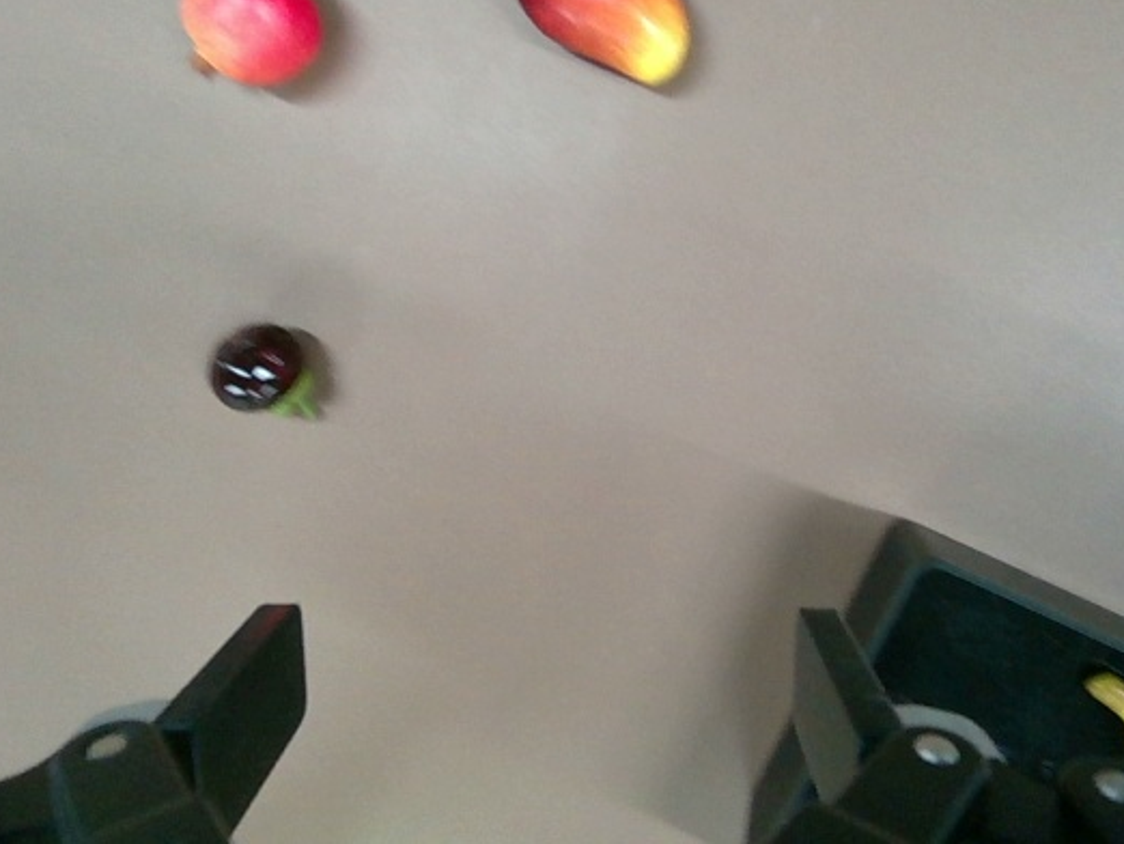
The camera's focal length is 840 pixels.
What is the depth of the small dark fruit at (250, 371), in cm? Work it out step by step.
Real span ~ 6.3 cm
Endpoints: (209, 371), (311, 371)
Apparent span = 311 - 209 = 102 px
Distance = focal length * real span / apparent span = 840 * 6.3 / 102 = 51.9 cm
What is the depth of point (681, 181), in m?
0.522
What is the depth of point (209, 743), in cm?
11.7
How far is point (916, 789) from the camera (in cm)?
9.7
